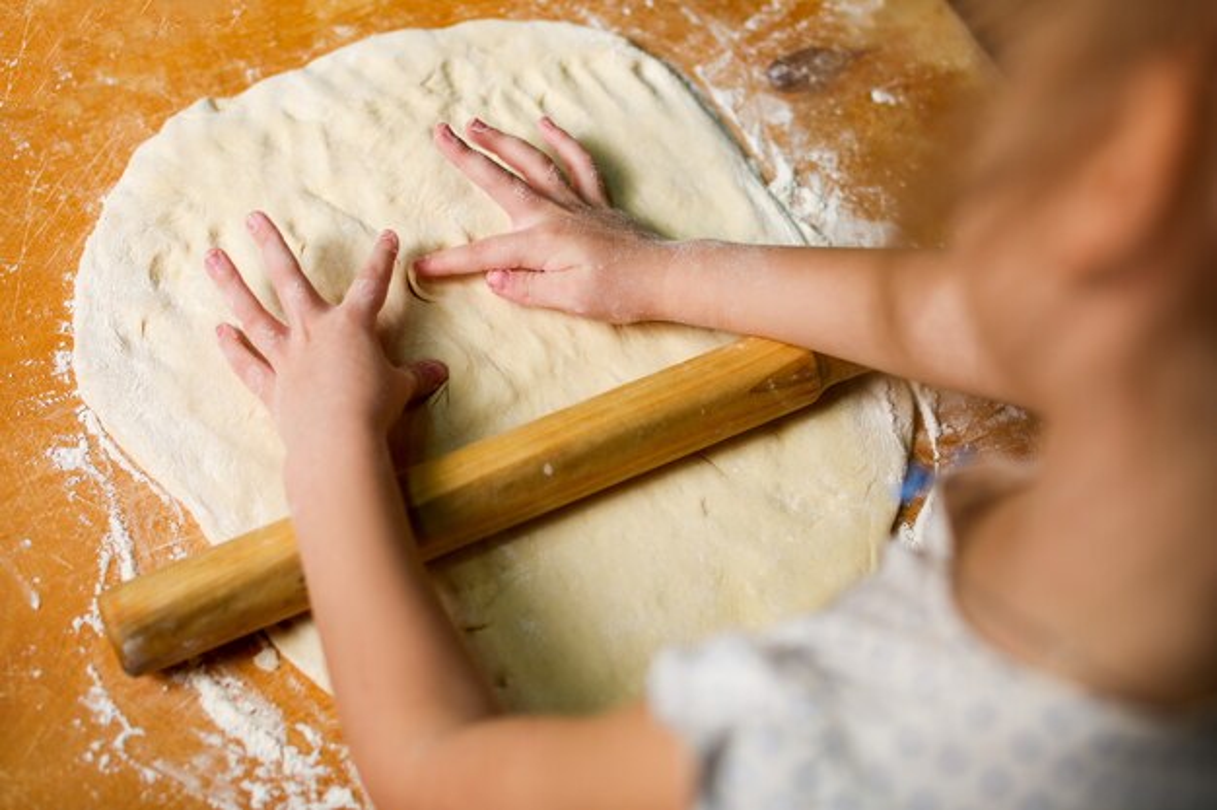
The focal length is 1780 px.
farther from viewpoint the wooden rolling pin vs the point at (780, 696): wooden rolling pin
depth reading for the point at (115, 8) (m): 1.063
measured depth of the raw dough at (494, 348) (m): 0.926
the point at (819, 472) camera depth (m): 0.916
estimated depth of the point at (368, 387) (m): 0.842
the wooden rolling pin at (479, 490) distance from the raw dough at (494, 348) (m): 0.117
